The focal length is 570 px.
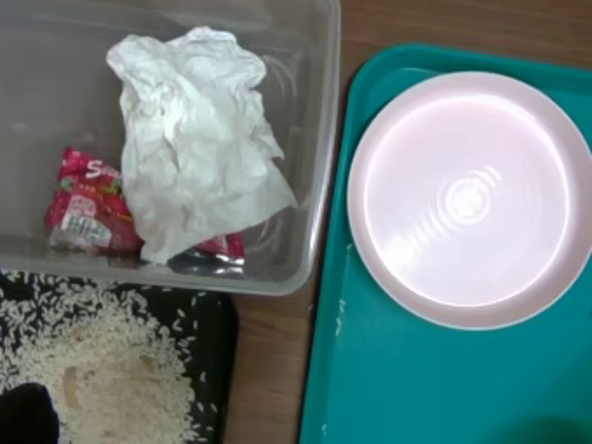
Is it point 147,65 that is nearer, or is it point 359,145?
point 147,65

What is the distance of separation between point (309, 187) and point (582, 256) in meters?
0.209

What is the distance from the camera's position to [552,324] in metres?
0.416

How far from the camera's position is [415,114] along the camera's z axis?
41.6 centimetres

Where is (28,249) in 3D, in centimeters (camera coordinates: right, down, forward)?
(-17.9, 1.9, 39.0)

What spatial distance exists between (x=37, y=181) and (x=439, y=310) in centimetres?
30.5

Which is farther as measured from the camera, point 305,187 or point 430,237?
point 430,237

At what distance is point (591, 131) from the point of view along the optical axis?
0.423 m

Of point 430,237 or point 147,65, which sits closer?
point 147,65

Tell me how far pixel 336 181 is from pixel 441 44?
137mm

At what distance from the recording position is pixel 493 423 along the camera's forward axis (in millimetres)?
412

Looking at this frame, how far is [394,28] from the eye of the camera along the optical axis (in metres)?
0.429

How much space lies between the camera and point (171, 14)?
0.405 meters

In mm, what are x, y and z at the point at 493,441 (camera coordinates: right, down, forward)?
(147, 163, 412)

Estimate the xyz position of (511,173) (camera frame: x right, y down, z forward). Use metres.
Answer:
(0.163, -0.037, 0.418)

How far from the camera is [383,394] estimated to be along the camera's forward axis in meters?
0.413

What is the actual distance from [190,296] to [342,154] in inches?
5.94

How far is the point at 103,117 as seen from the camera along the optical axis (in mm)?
418

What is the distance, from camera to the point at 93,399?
40.9cm

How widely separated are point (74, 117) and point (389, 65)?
0.768 feet

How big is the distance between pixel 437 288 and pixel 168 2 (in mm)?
277
